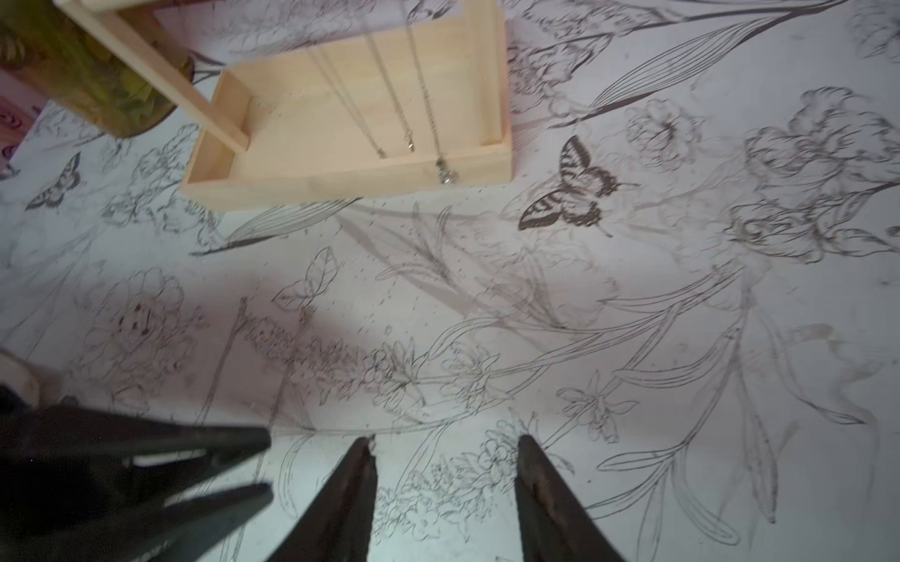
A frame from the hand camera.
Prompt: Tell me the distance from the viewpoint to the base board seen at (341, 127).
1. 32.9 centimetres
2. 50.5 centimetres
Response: 1. 32.9 centimetres

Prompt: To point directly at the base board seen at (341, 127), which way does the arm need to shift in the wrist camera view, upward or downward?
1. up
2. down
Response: 1. up

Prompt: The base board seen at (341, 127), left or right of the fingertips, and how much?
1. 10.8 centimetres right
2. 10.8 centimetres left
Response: 2. 10.8 centimetres left

